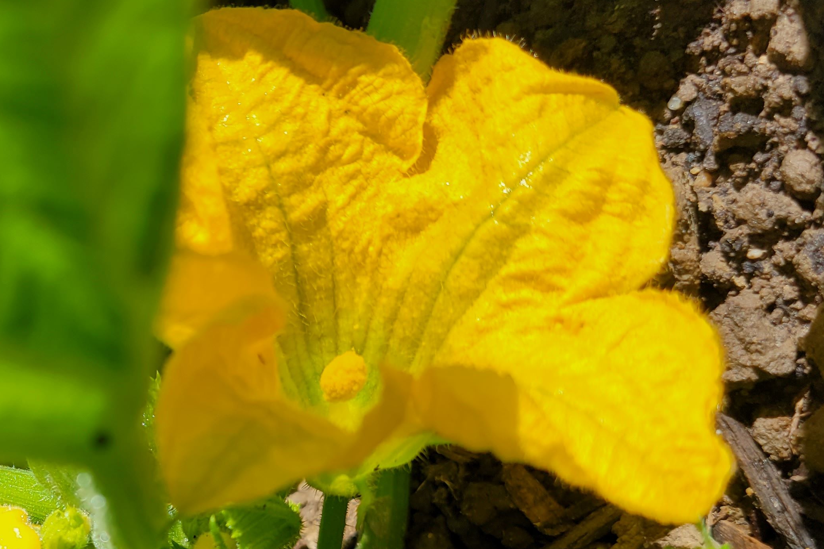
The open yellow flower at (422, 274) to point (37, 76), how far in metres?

Around 0.217 m

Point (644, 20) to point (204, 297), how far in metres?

Around 0.200 m

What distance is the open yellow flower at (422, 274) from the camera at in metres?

Around 0.432 m

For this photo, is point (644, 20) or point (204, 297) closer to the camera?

Point (204, 297)

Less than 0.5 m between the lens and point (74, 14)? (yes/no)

Yes

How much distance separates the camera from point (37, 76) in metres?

Around 0.229 m

